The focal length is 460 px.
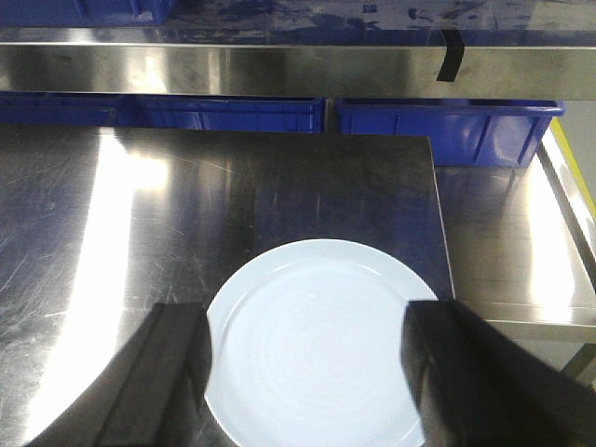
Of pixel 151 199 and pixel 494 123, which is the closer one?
pixel 151 199

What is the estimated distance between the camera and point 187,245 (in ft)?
1.384

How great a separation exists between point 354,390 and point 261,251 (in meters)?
0.146

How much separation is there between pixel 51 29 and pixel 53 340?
1.121 ft

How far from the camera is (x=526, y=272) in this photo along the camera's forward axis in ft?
2.929

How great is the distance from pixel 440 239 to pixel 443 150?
0.714m

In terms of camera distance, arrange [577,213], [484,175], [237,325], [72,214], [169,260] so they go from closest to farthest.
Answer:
[237,325]
[169,260]
[72,214]
[577,213]
[484,175]

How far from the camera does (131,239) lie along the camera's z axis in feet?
1.405

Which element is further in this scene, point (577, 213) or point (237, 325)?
point (577, 213)

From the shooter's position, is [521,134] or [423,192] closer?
[423,192]

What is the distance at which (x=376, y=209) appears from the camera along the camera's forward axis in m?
0.445

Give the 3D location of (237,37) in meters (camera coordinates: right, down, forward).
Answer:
(-0.060, -0.179, 0.481)

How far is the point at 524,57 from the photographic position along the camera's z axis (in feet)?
1.471

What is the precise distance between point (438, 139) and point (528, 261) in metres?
0.324

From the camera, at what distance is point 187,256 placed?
41.2cm

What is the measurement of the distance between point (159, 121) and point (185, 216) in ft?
1.972

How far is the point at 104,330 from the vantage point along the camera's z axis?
0.364 metres

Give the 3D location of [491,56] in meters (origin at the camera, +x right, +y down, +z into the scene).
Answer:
(0.190, -0.149, 0.451)

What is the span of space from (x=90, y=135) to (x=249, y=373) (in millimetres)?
358

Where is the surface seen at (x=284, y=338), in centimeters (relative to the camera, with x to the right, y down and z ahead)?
(-0.8, 9.8, 35.1)

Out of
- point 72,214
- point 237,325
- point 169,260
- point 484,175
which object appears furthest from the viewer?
point 484,175

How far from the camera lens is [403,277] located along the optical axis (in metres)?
0.371

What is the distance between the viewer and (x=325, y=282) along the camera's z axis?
385mm
